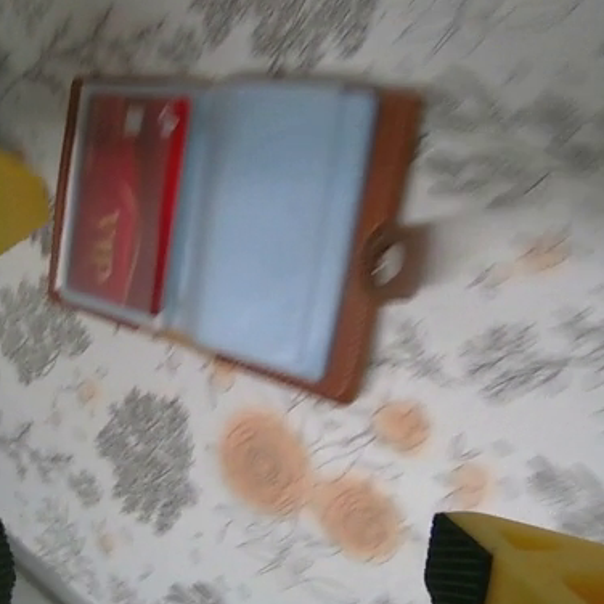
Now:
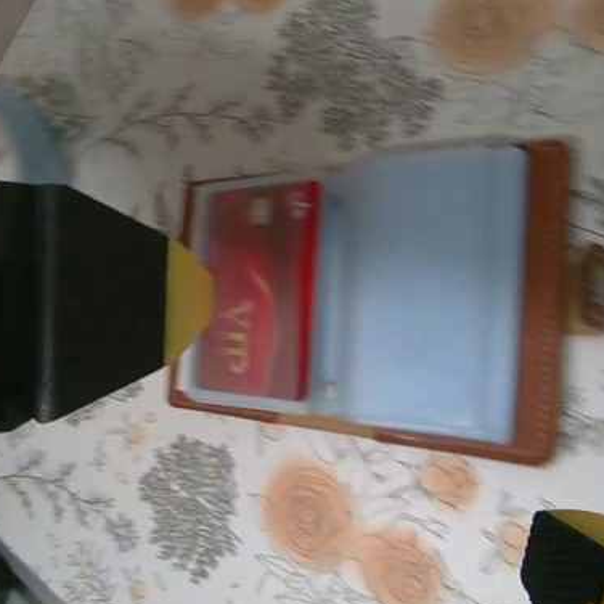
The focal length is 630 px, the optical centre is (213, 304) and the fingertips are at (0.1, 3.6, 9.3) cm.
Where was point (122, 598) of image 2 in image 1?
[92, 551]
